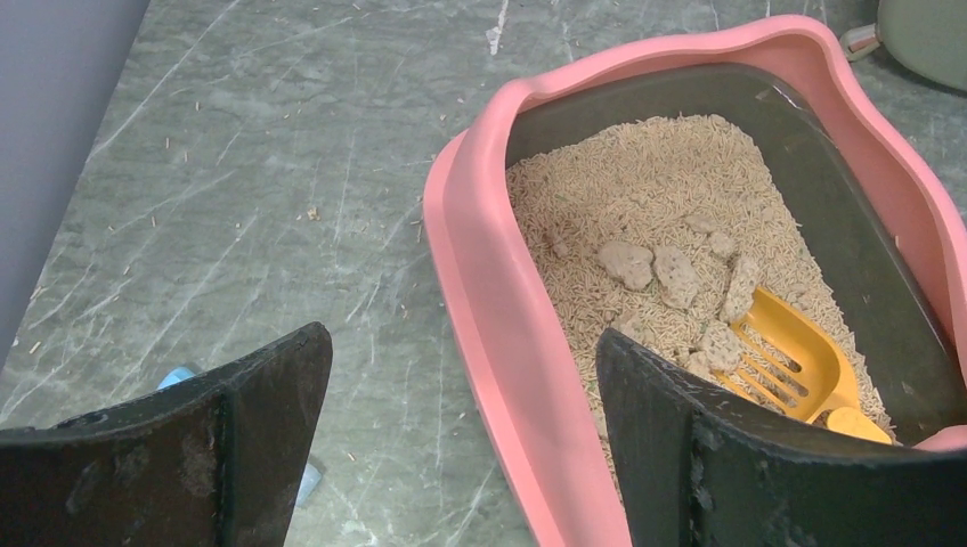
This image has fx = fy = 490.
Operator: The yellow slotted plastic scoop right of the gripper? True or false?
Robot: true
Operator: Quick one: fingertip distance to the litter box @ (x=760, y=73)? No need to be exact.
Robot: 298 millimeters
Operator: Would a 100 millimeters advance of the TCP along its approach vector fall short of the yellow slotted plastic scoop? True or false?
Robot: false
